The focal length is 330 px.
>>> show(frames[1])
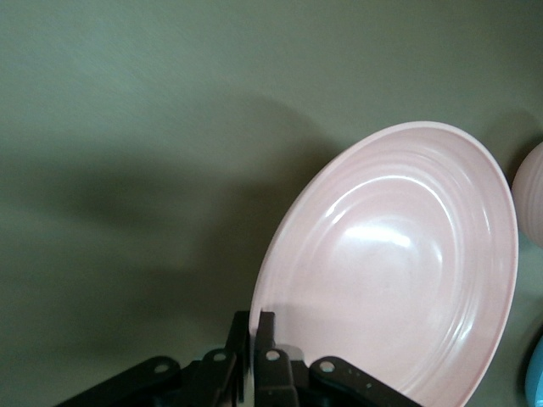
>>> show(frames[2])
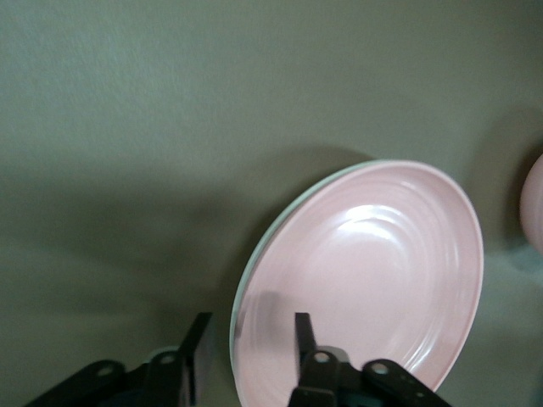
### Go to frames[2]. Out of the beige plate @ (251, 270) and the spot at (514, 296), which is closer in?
the beige plate @ (251, 270)

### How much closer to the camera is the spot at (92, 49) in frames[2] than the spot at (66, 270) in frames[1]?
42 millimetres

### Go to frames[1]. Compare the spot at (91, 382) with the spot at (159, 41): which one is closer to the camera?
the spot at (159, 41)

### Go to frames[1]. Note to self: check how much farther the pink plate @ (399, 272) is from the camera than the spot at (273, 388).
118 millimetres

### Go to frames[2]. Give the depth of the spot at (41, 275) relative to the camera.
159 millimetres

